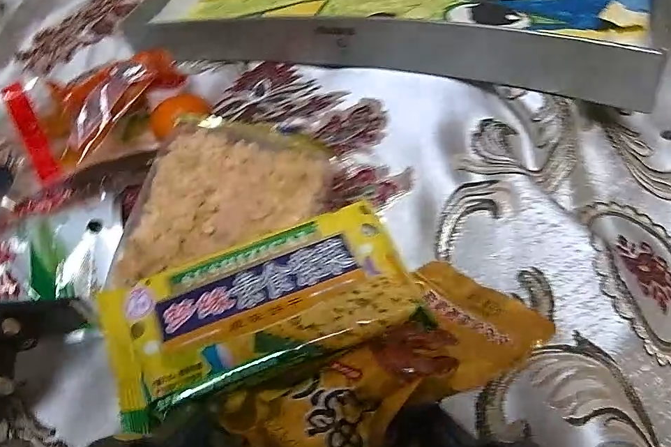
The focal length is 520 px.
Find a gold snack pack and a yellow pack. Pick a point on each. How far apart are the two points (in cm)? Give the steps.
Gold snack pack: pixel (317, 430), depth: about 14.7 cm
Yellow pack: pixel (314, 289), depth: about 17.4 cm
Gap in the image plane: about 4.1 cm
Depth gap = 17.4 - 14.7 = 2.7 cm
Straight-line distance = sqrt(gap in the image plane^2 + depth gap^2) = sqrt(4.1^2 + 2.7^2) = 4.9 cm
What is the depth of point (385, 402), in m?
0.149
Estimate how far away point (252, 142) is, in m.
0.218
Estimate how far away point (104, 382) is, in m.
0.189
